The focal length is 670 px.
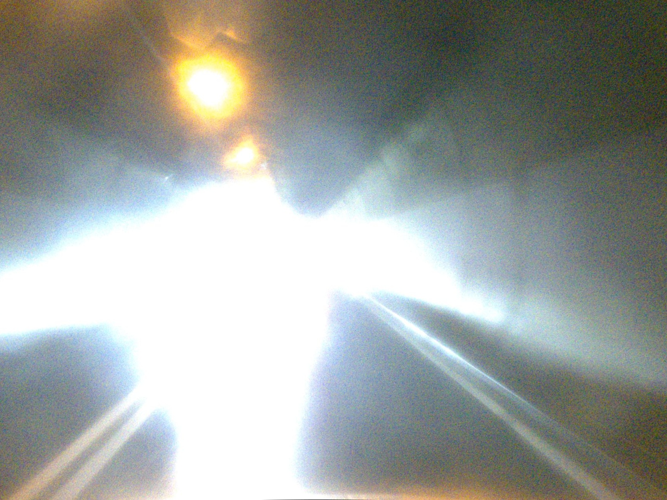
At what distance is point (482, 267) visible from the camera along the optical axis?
13.4m

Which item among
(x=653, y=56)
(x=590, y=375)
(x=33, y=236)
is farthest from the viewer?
(x=33, y=236)

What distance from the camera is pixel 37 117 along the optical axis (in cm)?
1560

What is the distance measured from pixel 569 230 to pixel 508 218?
2.67 m

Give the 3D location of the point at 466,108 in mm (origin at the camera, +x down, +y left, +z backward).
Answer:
(-2639, -2607, -13227)

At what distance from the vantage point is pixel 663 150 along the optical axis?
269 inches

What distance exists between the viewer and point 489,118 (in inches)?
462

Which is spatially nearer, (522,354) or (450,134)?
(522,354)

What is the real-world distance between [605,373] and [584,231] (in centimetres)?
201

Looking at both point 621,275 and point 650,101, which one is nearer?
point 650,101

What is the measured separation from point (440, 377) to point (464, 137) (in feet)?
24.2

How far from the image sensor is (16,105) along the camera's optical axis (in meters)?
14.4

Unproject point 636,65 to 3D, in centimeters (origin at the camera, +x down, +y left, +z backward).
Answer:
(-183, -316, -709)

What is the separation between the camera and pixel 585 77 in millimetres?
8364

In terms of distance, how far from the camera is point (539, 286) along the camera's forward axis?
33.5ft

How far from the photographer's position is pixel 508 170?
11.6 meters

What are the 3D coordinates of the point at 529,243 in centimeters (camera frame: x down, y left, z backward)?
(-10, -316, -1094)

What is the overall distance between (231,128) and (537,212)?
39.8ft

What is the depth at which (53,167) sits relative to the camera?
17742 mm

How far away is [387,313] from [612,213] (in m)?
7.77

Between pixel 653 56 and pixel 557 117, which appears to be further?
pixel 557 117

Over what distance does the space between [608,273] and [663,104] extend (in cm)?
201

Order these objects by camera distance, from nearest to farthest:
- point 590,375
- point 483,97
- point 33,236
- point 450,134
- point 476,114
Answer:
point 590,375
point 483,97
point 476,114
point 450,134
point 33,236
